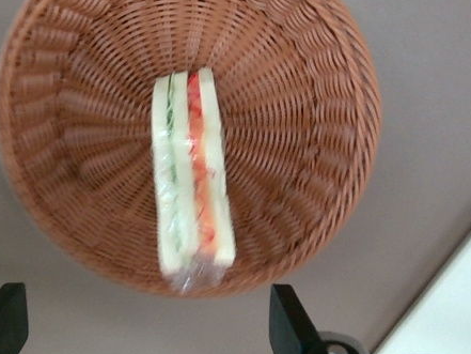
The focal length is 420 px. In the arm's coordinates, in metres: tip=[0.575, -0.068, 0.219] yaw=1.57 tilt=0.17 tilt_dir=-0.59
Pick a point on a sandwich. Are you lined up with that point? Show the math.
Sandwich: pixel (192, 182)
Where the gripper would land: (180, 178)
Gap right in the picture ≈ 0.009 m
Gap up in the picture ≈ -0.002 m
Picture right, in the arm's axes = (cos(yaw), sin(yaw)) = (cos(1.57), sin(1.57)) = (0.001, 1.000)
Picture up, in the arm's axes = (-sin(yaw), cos(yaw)) = (-1.000, 0.001)
Move = gap right × picture right + gap up × picture up = 0.009 × (0.001, 1.000) + (-0.002) × (-1.000, 0.001) = (0.002, 0.009) m
New position = tip + move = (0.575, -0.068) + (0.002, 0.009) = (0.577, -0.059) m
Length of the move = √(0.002² + 0.009²) = 0.009 m
Lined up (within 0.02 m)? 0.009 < 0.02, so yes
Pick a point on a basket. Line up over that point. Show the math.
Basket: pixel (52, 109)
Where the gripper would land: (180, 178)
Gap right in the picture ≈ -0.115 m
Gap up in the picture ≈ 0.033 m
Picture right, in the arm's axes = (cos(yaw), sin(yaw)) = (cos(1.57), sin(1.57)) = (0.001, 1.000)
Picture up, in the arm's axes = (-sin(yaw), cos(yaw)) = (-1.000, 0.001)
Move = gap right × picture right + gap up × picture up = -0.115 × (0.001, 1.000) + 0.033 × (-1.000, 0.001) = (-0.033, -0.115) m
New position = tip + move = (0.575, -0.068) + (-0.033, -0.115) = (0.542, -0.183) m
Length of the move = √((-0.033)² + (-0.115)²) = 0.120 m
Lined up to begin with (within 0.02 m)? 0.120 ≥ 0.02, so no
